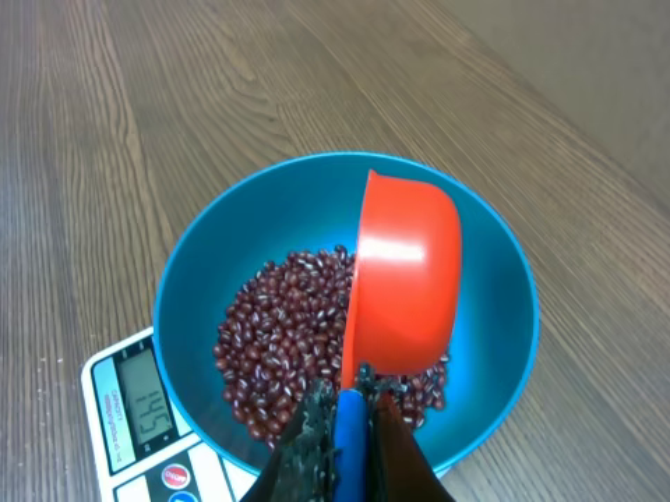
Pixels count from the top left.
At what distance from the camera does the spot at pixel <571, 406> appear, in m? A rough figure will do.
0.27
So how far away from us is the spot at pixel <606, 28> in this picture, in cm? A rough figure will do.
35
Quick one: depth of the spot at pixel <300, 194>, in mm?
258
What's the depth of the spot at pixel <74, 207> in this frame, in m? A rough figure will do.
0.37
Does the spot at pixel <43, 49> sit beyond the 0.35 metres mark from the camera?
yes
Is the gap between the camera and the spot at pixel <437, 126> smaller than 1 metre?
yes
